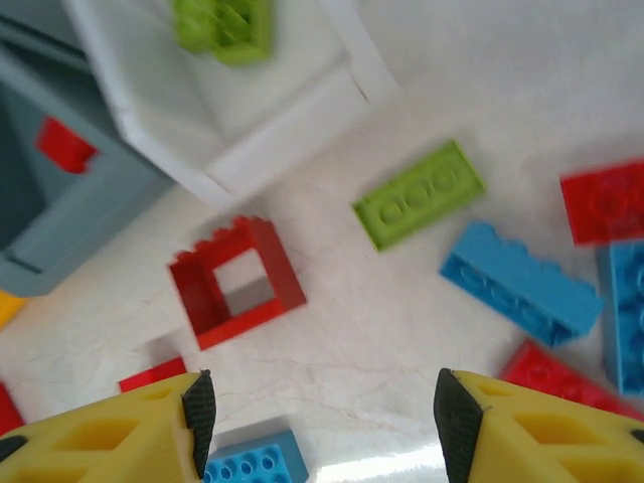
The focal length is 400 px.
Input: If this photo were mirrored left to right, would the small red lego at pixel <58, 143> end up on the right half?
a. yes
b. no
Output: a
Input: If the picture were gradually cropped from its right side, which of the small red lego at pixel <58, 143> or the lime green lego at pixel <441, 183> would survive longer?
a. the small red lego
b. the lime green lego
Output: a
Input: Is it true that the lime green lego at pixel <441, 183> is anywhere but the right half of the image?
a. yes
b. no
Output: b
